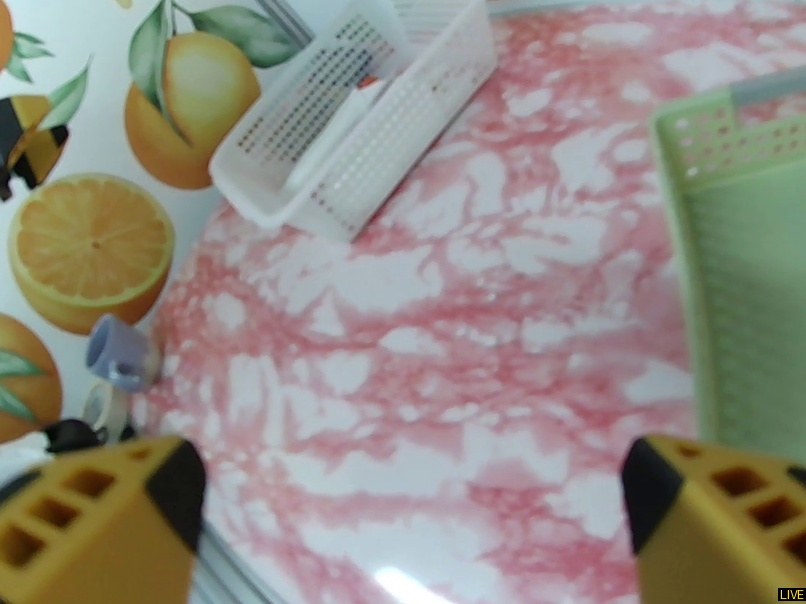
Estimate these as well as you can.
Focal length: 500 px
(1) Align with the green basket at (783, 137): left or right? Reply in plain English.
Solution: Right, judging by the image.
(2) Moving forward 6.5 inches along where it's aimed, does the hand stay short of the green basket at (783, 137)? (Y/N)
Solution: Y
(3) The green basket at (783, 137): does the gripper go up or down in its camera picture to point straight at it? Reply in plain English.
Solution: I'd say up.
